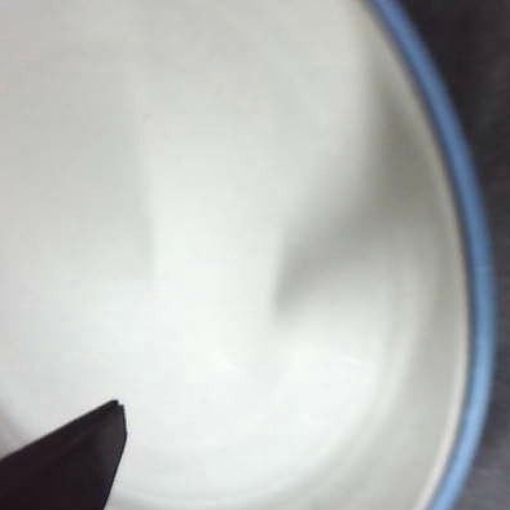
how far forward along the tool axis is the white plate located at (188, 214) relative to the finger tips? 0.058 m.
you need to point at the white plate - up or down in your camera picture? Up.
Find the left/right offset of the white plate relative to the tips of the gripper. Left 0.044 m.
